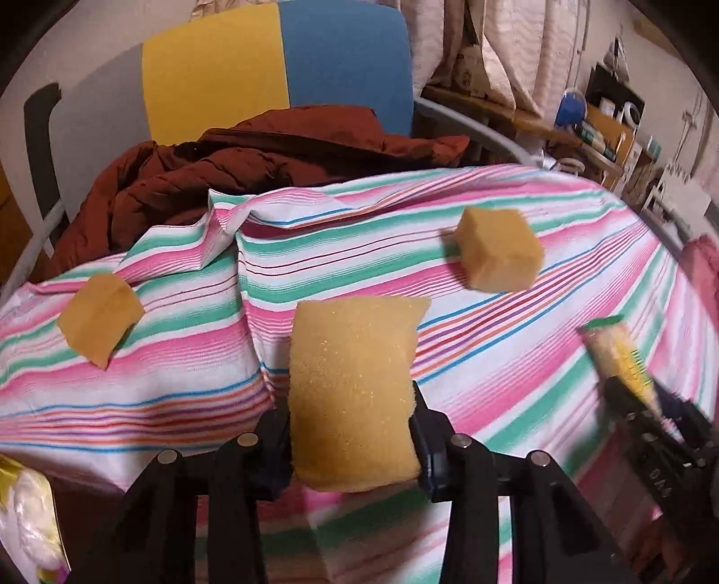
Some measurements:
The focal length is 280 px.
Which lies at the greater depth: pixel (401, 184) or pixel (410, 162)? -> pixel (410, 162)
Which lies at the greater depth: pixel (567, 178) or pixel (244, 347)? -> pixel (567, 178)
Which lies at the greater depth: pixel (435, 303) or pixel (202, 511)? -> pixel (435, 303)
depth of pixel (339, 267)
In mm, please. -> around 184 mm
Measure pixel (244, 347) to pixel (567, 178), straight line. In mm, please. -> around 498 mm
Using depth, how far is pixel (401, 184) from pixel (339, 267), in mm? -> around 122 mm
